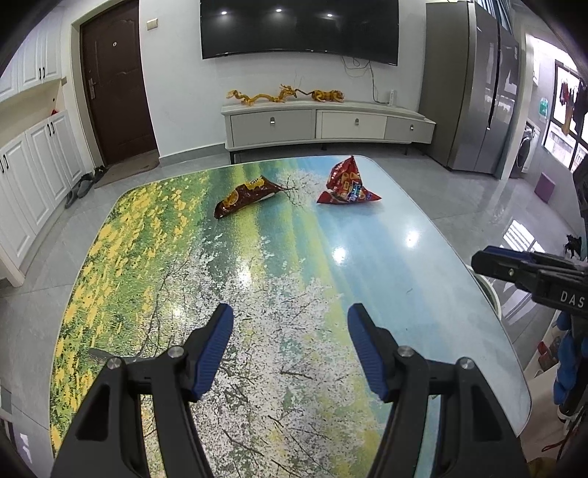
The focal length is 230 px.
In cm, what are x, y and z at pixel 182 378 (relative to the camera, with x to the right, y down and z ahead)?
(-3.8, 4.6, 6.3)

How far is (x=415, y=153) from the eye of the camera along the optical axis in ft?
5.911

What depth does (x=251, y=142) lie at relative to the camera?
1.411 metres

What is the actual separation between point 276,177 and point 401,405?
400 mm

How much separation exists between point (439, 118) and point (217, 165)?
1.992 metres

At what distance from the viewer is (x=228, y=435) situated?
13.0 centimetres

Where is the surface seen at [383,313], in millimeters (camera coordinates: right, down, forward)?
(95, 67, 211)

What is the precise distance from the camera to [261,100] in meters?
1.375

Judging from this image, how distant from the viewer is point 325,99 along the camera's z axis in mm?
1422

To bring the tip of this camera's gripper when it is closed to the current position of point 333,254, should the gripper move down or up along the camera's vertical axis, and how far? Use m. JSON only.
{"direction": "up", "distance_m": 0.026}

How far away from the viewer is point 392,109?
1.496m

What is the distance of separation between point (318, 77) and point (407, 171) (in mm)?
1012

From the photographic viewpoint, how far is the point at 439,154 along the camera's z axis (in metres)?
1.635

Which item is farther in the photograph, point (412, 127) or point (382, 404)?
point (412, 127)

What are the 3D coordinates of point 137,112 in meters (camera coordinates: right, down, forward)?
(-1.591, -1.404, 1.619)

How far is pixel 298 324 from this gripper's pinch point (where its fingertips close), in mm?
86

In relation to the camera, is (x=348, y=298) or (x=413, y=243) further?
(x=413, y=243)

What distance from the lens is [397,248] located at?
10.81 inches

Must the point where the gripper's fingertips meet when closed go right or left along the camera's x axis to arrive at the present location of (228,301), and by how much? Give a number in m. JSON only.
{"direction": "left", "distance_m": 0.065}

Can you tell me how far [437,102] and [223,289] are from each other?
2297mm

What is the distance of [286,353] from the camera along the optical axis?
186 millimetres

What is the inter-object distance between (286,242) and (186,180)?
27.8 centimetres

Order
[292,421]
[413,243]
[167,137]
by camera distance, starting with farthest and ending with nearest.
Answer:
[167,137], [413,243], [292,421]

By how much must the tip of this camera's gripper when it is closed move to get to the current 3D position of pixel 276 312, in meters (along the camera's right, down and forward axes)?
(-0.014, 0.029, 0.085)

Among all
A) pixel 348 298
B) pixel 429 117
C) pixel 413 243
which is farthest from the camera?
pixel 429 117

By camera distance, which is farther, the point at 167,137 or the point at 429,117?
the point at 429,117

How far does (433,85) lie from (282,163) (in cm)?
210.7
